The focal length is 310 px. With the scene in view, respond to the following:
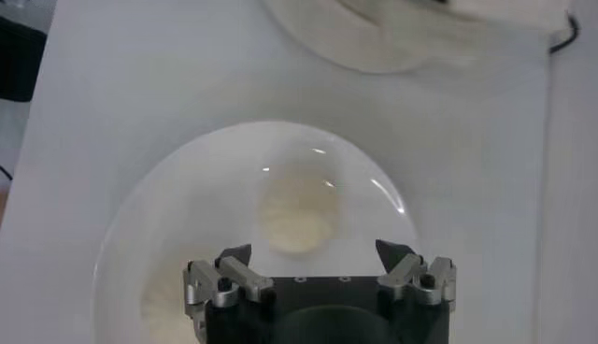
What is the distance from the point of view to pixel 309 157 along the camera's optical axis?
1.019 feet

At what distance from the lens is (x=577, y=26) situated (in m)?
0.445

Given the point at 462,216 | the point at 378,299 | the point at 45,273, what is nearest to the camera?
the point at 378,299

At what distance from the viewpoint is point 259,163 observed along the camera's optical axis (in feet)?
0.988

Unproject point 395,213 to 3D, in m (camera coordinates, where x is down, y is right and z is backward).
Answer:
(0.038, 0.099, -0.324)

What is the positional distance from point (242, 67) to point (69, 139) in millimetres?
173

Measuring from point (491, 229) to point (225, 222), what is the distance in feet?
1.063

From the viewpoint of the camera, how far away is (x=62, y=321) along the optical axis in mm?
262

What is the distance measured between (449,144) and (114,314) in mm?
394

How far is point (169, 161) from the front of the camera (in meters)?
0.269

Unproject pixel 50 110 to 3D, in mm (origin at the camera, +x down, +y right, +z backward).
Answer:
(-60, -223, -271)

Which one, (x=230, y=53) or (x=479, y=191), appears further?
(x=479, y=191)

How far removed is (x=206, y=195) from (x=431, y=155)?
26.2cm

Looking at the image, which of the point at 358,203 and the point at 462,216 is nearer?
the point at 358,203

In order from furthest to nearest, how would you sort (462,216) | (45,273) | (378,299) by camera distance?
1. (462,216)
2. (45,273)
3. (378,299)

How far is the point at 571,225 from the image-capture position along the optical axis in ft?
1.344

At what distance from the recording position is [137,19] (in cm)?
29.5

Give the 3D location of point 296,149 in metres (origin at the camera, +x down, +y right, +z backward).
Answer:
(-0.028, -0.005, -0.306)

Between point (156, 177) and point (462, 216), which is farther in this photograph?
point (462, 216)

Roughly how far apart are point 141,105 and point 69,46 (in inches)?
3.15

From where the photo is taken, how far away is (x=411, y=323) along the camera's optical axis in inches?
5.38

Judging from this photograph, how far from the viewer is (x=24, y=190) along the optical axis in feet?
0.861

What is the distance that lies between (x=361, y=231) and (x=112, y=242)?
23.4cm
